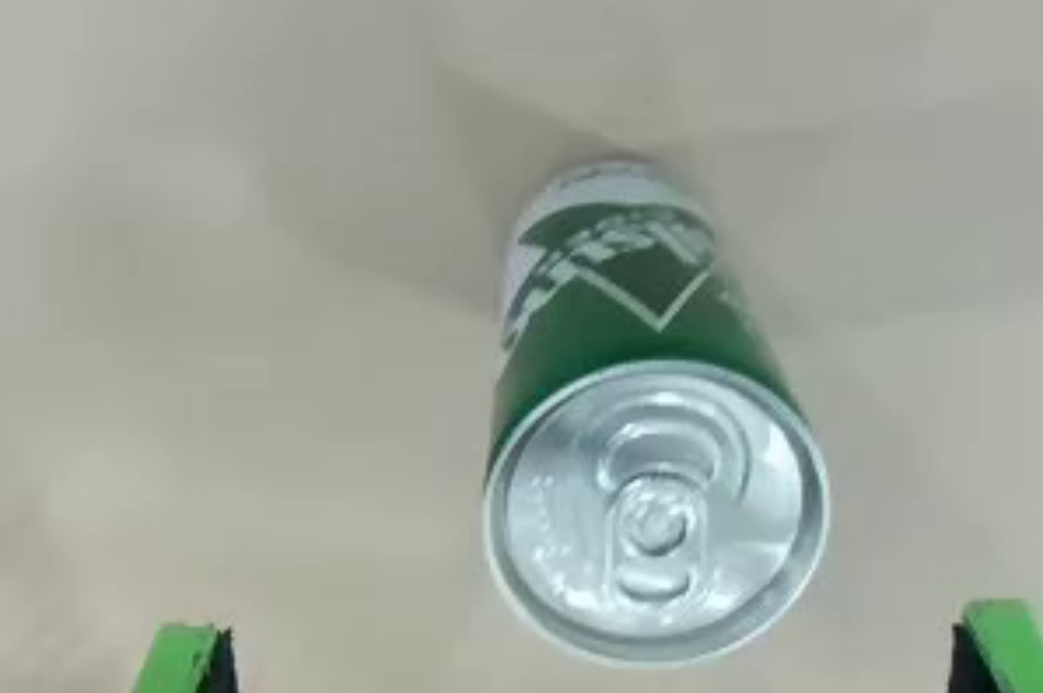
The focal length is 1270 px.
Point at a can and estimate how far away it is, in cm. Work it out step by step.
Position in the image: (652, 470)
Endpoints: (496, 403), (807, 425)
Apparent span = sqrt((807 - 496)^2 + (425 - 403)^2) = 312 px
True span: about 4.7 cm
Depth = focal length * true span / apparent span = 1270 * 4.7 / 312 = 19.1 cm
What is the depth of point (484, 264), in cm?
30.7
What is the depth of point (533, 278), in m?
0.238
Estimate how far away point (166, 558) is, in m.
0.331
